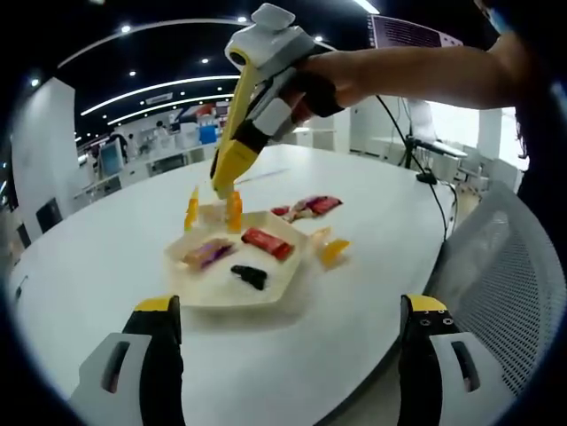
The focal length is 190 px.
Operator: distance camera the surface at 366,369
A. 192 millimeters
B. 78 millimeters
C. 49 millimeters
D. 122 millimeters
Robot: D
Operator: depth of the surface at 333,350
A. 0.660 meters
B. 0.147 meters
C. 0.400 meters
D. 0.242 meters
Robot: B
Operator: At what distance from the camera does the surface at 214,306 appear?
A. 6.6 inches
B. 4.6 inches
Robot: A
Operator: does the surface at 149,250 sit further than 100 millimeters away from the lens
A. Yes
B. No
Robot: A
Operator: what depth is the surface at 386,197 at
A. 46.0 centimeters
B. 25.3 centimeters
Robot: A
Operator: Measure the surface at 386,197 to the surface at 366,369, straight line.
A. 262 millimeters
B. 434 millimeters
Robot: B
